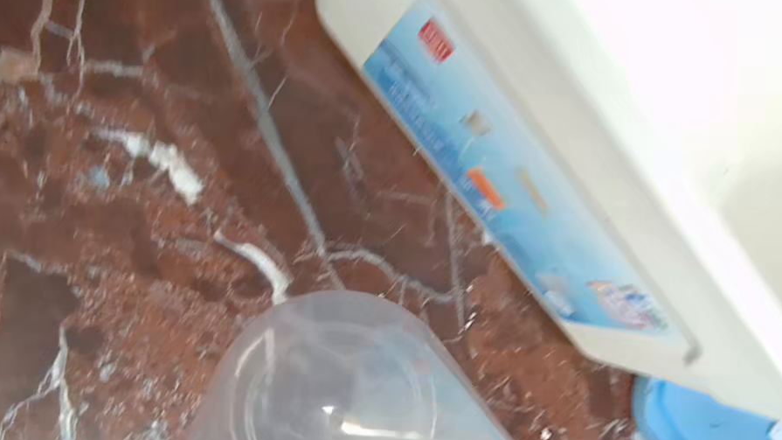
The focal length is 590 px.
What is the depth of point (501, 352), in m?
0.36
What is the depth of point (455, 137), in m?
0.29
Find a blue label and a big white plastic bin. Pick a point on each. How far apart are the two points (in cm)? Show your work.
Blue label: pixel (446, 99), depth: about 27.2 cm
Big white plastic bin: pixel (697, 1), depth: about 36.7 cm
Difference across the image: about 18.9 cm
Depth difference = 36.7 - 27.2 = 9.5 cm
Straight-line distance = sqrt(difference across the image^2 + depth difference^2) = sqrt(18.9^2 + 9.5^2) = 21.2 cm
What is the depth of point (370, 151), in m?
0.34
